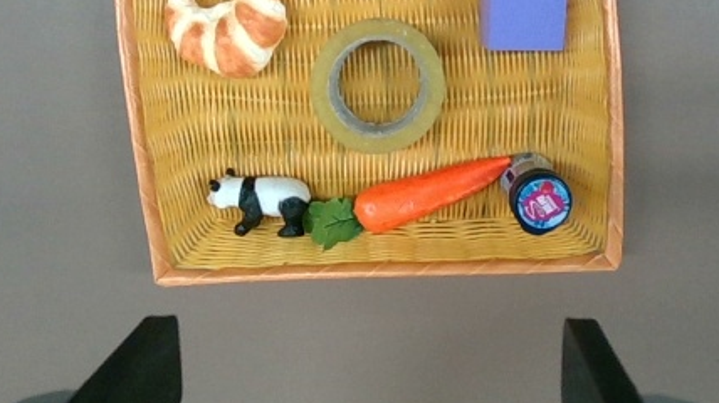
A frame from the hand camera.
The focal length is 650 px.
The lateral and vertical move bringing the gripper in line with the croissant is 13.8 cm to the left and 9.0 cm up.
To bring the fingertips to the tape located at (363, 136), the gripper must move 3.0 cm to the left, 0.8 cm up and 37.8 cm forward.
